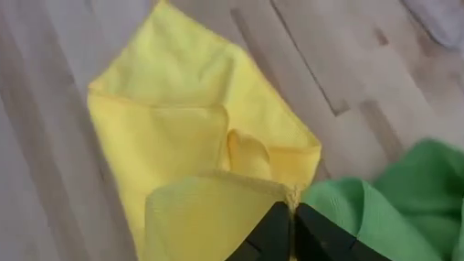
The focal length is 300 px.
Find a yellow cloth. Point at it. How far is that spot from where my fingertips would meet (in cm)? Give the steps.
Where the fingertips would meet: pixel (298, 215), depth: about 10.9 cm
Yellow cloth: pixel (193, 117), depth: about 29.0 cm
Forward = object depth - fingertip depth = 29.0 - 10.9 = 18.1 cm
Right of the fingertips: about -8.5 cm
Down from the fingertips: about -6.5 cm
Total distance = sqrt(forward^2 + right^2 + down^2) = sqrt(18.1^2 + (-8.5)^2 + (-6.5)^2) = 21.0 cm
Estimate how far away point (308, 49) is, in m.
0.312
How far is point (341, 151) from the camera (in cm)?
29.5
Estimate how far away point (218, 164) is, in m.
0.281
